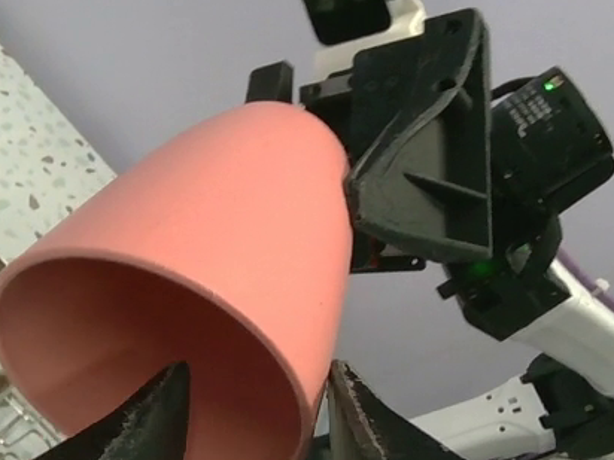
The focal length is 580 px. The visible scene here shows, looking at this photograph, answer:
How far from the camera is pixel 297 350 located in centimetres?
11.4

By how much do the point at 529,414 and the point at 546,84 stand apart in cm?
34.6

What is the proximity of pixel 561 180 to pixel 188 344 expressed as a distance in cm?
23.0

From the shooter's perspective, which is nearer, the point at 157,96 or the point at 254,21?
the point at 254,21

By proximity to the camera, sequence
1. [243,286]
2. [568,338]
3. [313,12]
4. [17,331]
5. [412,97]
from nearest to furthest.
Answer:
[243,286], [17,331], [412,97], [313,12], [568,338]

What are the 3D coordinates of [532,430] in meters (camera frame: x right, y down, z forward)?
(0.207, 0.184, 0.523)

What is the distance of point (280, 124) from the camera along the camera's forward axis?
16.9cm

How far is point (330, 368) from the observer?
0.132m

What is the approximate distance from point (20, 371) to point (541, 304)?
0.324m

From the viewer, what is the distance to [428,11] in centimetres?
71.1

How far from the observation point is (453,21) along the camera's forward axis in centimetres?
23.6

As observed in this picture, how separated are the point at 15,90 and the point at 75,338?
0.747 meters

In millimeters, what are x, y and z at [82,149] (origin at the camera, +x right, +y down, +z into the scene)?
(-317, -113, 819)

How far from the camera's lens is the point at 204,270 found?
0.353 feet

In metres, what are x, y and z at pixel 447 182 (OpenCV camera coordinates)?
(0.054, -0.018, 0.226)

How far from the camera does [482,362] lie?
33.11 inches

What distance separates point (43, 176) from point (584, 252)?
2.273 feet

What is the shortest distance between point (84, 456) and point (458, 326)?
799 mm

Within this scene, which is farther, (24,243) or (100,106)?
(100,106)

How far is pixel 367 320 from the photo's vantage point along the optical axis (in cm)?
86.5

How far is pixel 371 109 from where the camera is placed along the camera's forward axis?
260 millimetres

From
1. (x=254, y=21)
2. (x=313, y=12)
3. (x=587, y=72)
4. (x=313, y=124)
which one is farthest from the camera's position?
(x=254, y=21)

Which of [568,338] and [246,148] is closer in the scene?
[246,148]
